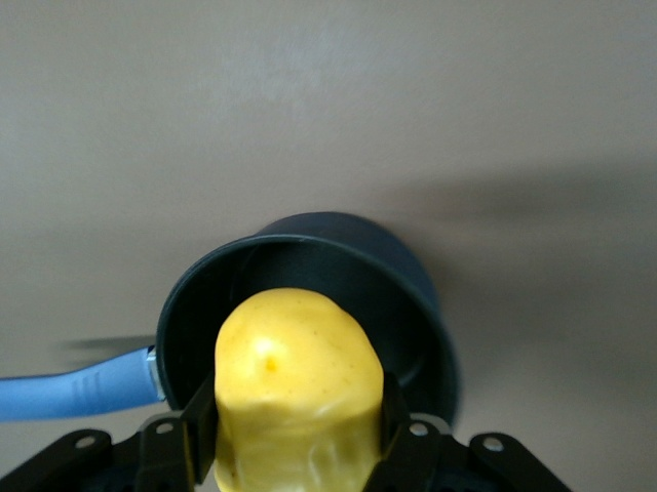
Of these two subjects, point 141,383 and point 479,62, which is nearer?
point 479,62

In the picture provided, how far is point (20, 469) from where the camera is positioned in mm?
97

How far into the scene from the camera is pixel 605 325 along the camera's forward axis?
257 mm

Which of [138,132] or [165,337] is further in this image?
[138,132]

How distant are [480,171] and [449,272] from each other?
0.227 feet

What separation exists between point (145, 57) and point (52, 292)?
0.217m

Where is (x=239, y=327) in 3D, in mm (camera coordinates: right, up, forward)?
(-33, -29, 145)

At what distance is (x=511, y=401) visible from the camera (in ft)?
0.934

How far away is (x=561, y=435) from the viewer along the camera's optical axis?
28.4cm

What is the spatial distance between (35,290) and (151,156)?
0.175 m

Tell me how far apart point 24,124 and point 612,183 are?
0.410 metres

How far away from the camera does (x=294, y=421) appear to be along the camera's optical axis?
5.14 inches

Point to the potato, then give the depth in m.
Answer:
(298, 390), 0.132 m

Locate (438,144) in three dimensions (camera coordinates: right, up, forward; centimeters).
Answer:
(6.7, 6.5, 24.8)

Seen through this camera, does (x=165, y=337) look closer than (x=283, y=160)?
Yes

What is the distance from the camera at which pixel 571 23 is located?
0.707 ft

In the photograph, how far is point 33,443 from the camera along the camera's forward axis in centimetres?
40.0

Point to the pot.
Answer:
[410,297]

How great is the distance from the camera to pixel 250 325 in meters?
0.143
